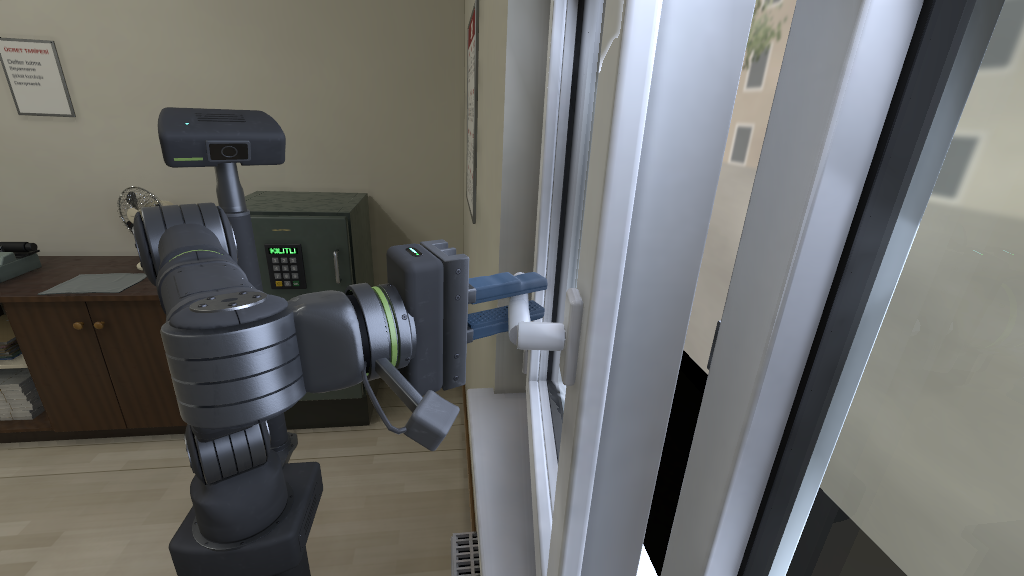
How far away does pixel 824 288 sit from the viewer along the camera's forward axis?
257 millimetres

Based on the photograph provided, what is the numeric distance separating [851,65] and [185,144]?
0.837m

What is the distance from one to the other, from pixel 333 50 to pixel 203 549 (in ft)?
7.044

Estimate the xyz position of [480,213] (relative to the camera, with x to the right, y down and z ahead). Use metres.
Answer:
(-0.095, -0.224, 1.347)

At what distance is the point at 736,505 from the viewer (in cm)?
31.4

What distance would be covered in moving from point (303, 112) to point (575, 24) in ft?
6.631

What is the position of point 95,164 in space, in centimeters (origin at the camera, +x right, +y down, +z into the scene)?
(-205.6, -61.0, 221.4)

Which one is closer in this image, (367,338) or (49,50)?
(367,338)

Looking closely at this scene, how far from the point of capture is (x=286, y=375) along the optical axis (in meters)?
0.275

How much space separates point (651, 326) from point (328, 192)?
239.8cm

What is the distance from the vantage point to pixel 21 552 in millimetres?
1666

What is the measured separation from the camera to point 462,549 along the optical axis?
0.829 m

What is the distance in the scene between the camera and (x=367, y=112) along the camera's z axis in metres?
2.297

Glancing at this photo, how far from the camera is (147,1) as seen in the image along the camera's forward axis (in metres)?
2.009

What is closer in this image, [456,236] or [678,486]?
[678,486]

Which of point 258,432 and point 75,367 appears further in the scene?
point 75,367

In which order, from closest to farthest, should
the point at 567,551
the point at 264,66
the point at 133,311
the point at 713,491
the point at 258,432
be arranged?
1. the point at 713,491
2. the point at 567,551
3. the point at 258,432
4. the point at 133,311
5. the point at 264,66

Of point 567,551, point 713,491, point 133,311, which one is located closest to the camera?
point 713,491

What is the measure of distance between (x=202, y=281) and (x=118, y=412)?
246.4 cm

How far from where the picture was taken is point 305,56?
7.117 ft

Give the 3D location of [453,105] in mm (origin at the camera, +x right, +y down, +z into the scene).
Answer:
(-305, -952, 2341)

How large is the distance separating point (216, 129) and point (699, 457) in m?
0.819

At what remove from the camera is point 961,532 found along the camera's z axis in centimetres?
164.8
